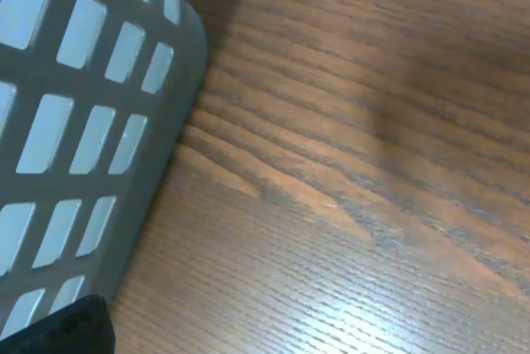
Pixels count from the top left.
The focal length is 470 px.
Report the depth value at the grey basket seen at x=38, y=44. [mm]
Its depth is about 123 mm.

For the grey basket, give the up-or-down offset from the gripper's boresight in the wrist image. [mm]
It's 45 mm up.

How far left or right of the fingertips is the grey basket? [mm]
Probably 77 mm left.

